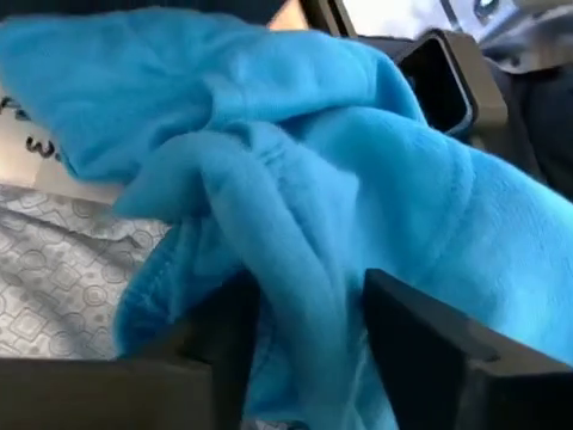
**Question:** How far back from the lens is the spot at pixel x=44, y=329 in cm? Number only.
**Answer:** 10.9

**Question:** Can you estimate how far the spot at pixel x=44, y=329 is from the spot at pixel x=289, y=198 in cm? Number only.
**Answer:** 8.4

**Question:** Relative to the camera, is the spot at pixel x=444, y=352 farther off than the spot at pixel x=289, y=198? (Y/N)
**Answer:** N

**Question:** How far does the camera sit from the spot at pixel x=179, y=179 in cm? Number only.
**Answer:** 8.8

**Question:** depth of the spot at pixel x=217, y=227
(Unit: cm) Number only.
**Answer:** 9.1

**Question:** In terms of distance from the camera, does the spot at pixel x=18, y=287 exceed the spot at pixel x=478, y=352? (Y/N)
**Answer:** Y

